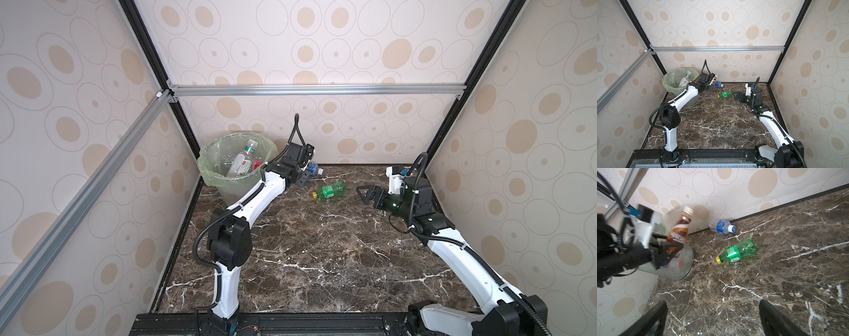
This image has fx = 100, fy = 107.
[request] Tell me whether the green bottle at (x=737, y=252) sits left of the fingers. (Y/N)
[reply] N
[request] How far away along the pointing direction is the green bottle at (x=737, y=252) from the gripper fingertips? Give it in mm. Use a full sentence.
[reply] Along the tool axis, the green bottle at (x=737, y=252) sits beyond the tool tip by 246 millimeters.
